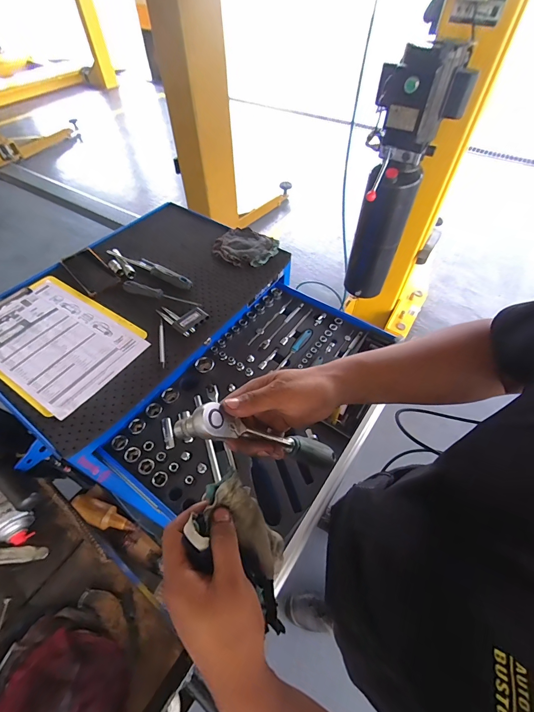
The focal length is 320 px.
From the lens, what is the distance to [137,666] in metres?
0.491

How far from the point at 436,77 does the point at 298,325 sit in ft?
2.422

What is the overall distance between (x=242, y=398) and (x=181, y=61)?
5.628 feet

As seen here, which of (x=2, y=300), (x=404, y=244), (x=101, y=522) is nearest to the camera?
(x=2, y=300)

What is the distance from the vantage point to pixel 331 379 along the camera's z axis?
34.4 centimetres

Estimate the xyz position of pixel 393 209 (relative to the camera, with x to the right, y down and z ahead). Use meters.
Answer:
(0.445, -0.513, 1.129)

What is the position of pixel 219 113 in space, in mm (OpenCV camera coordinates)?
(-240, -1228, 1635)

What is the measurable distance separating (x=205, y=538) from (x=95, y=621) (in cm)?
42.9

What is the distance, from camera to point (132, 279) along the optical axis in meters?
0.773

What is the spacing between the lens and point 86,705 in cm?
44.6

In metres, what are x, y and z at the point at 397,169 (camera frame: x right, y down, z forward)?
(0.409, -0.586, 1.012)

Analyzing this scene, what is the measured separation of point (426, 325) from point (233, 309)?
1640mm

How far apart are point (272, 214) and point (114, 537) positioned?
2474mm

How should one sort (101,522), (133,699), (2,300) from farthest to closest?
(101,522) → (2,300) → (133,699)

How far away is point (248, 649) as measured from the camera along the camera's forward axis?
24.2cm

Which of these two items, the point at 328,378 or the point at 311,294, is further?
the point at 311,294

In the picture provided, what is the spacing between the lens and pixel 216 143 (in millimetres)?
1787

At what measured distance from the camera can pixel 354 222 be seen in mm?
2294

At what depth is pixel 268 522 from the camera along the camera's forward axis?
1.810 ft

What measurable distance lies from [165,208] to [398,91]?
28.25 inches

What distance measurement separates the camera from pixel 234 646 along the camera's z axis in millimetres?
241

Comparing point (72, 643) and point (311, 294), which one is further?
point (311, 294)

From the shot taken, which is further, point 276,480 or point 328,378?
point 276,480
